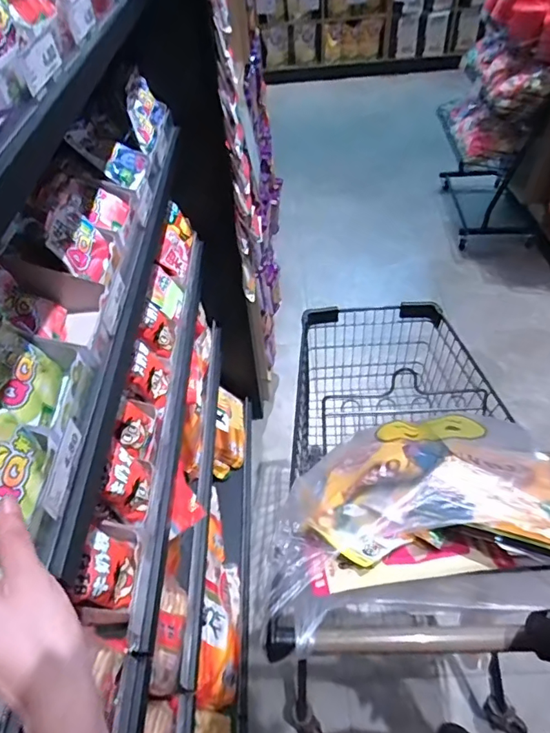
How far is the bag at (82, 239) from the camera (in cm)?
61.9
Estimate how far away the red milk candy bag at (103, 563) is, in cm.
60.4
